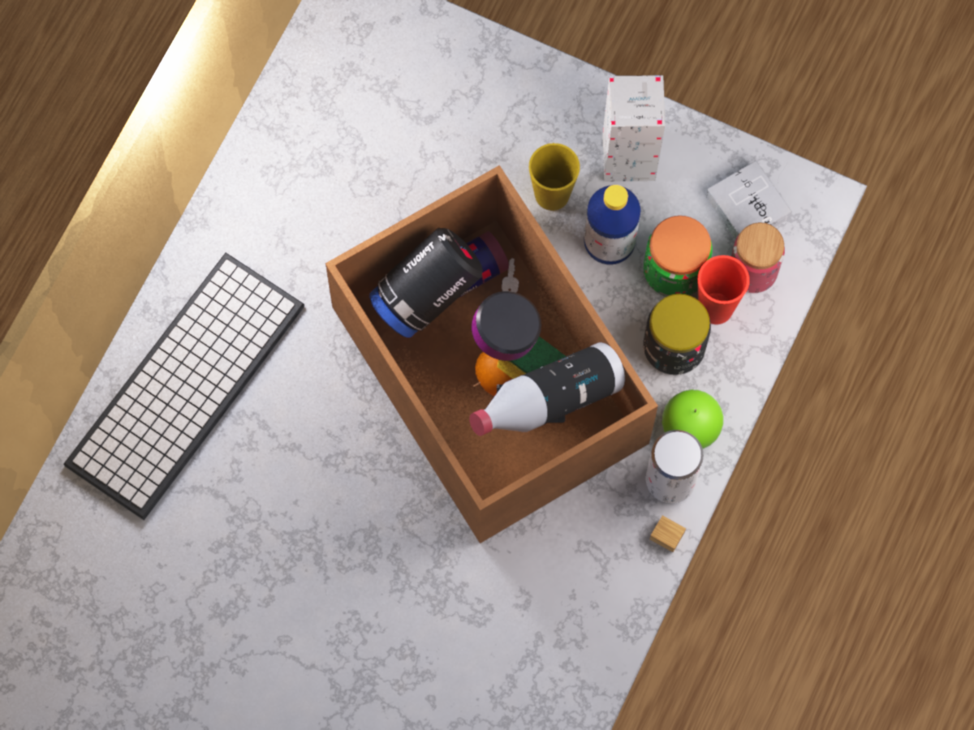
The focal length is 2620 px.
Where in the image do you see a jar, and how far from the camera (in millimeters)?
[677, 334], 3375 millimeters

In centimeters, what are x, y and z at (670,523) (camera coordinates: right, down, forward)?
(23.7, 20.5, 338.0)

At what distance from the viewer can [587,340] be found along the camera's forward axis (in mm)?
3403

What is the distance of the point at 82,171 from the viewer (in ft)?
14.801

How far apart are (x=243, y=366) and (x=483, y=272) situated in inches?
13.33

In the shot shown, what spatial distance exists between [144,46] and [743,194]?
57.63 inches

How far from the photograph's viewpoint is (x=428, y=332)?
3.479m

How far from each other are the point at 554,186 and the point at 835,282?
3.432ft

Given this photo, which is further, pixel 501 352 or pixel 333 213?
pixel 333 213

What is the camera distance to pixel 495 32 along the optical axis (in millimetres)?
3617

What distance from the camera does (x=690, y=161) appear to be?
3559 mm

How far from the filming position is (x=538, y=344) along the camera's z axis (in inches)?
132.75

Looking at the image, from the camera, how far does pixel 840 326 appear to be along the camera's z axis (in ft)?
14.537

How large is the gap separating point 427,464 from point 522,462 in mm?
124

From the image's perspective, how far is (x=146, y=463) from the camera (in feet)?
11.175

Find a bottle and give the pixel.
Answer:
[553, 391]

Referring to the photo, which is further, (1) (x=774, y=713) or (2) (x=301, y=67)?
(1) (x=774, y=713)

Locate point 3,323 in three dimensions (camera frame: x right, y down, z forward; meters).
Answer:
(-0.817, -0.071, 4.425)
